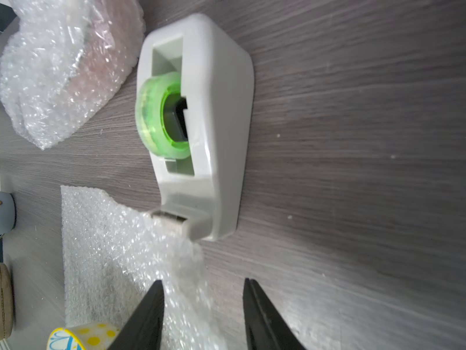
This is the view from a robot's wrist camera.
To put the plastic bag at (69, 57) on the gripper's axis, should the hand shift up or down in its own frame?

up

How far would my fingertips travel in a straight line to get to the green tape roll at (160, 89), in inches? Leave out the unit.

3.8

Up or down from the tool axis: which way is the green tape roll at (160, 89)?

up

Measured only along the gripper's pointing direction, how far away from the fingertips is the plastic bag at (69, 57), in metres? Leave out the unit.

0.084

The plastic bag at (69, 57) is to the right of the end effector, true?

no

